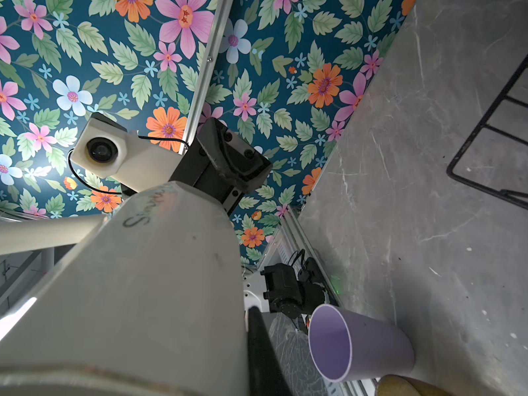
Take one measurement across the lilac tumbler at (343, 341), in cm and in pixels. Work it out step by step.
Actual span: about 14.0 cm
Opposite edges: (309, 345), (405, 334)
Apparent span = sqrt((405 - 309)^2 + (345 - 334)^2) = 97 px
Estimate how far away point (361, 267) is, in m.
0.44
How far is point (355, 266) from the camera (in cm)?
45.2
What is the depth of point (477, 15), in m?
0.35
